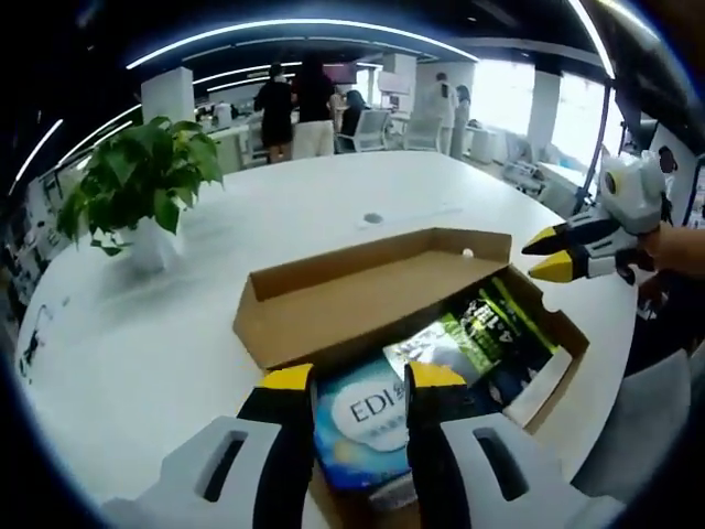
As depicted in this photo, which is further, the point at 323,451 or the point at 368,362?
the point at 368,362

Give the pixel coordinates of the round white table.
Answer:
[165, 364]

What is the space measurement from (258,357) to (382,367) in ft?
0.352

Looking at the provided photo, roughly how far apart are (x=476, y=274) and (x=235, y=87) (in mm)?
6829

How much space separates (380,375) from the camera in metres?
0.189

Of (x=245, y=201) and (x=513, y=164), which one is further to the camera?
(x=513, y=164)

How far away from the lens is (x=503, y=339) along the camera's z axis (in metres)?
0.193

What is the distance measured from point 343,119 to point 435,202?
2.274 m

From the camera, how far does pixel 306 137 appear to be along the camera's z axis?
2162mm

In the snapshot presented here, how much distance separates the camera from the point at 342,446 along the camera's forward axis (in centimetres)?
14.8

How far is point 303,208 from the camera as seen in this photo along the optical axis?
53.5 centimetres

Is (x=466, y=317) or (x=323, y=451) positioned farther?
(x=466, y=317)

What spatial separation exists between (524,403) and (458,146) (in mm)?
4246

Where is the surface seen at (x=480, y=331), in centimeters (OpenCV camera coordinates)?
(11.9, 6.8, 20.3)

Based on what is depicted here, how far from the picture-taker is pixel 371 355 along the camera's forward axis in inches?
7.91

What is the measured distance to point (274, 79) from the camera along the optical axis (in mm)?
1754

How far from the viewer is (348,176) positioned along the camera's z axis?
2.338 ft

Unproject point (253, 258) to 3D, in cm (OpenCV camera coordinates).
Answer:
(-19.3, -0.7, 38.8)
